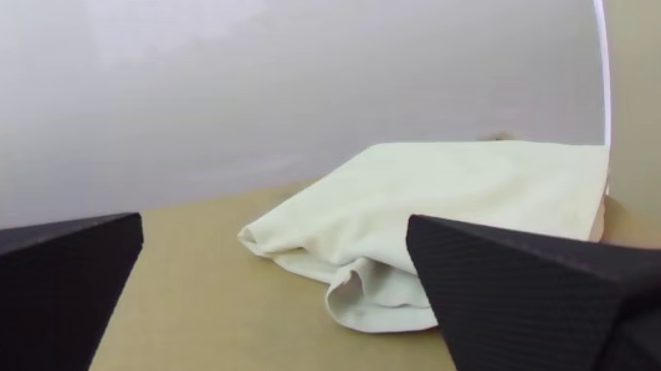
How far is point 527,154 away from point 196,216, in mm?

about 388 millimeters

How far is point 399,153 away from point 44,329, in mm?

about 418 millimeters

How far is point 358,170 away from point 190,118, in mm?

about 327 millimeters

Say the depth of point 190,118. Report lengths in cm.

about 64.4 centimeters

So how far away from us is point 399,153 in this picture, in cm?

about 45.5 centimeters

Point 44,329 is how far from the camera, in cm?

about 6.1 centimeters

